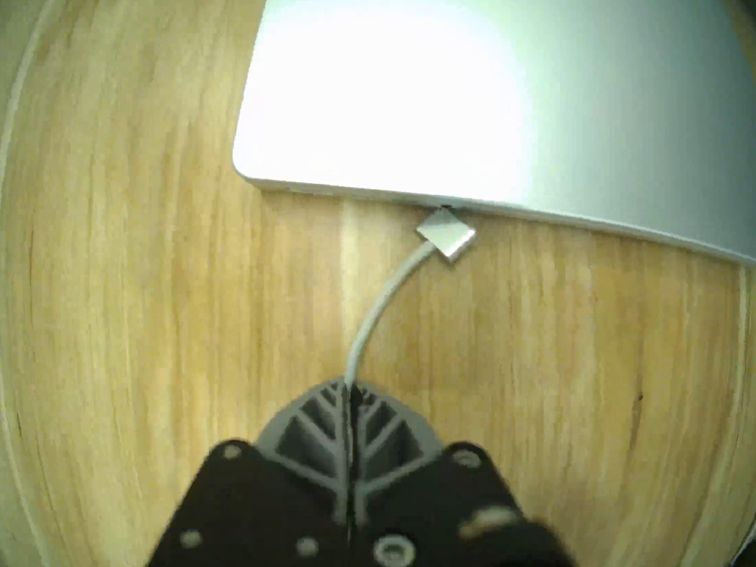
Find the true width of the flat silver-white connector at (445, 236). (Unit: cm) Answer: Something like 1.6 cm.
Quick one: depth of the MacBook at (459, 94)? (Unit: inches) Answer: The camera is 3.9 in from the MacBook at (459, 94).
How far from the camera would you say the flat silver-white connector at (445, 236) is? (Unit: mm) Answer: The depth is 110 mm.
